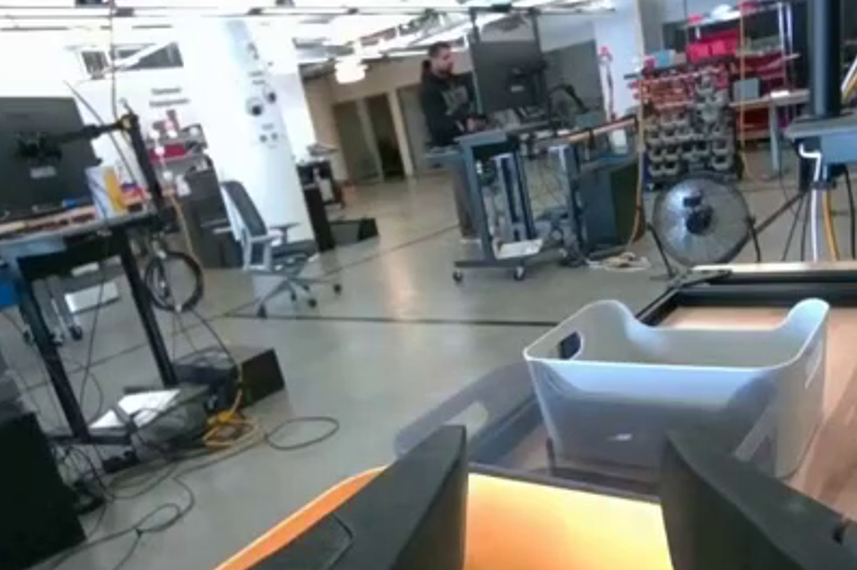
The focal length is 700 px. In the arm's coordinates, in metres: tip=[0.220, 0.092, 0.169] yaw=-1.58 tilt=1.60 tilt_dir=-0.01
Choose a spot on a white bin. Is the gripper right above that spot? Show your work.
White bin: at (635, 381)
Going straight down, the gripper lands: below the image
Offset right in the image ≈ 0.051 m
Offset up in the image ≈ 0.344 m
Image right, in the arm's axes = (cos(yaw), sin(yaw)) = (cos(-1.58), sin(-1.58)) = (-0.009, -1.000)
Image up, in the arm's axes = (-sin(yaw), cos(yaw)) = (1.000, -0.009)
Move = offset right · image right + offset up · image up = 0.051 · (-0.009, -1.000) + 0.344 · (1.000, -0.009) = (0.344, -0.054) m
Goal = tip + move = (0.220, 0.092) + (0.344, -0.054) = (0.564, 0.038) m
Distance to move = √(0.344² + (-0.054)²) = 0.348 m
Lined up (within 0.02 m)? 0.348 ≥ 0.02, so no
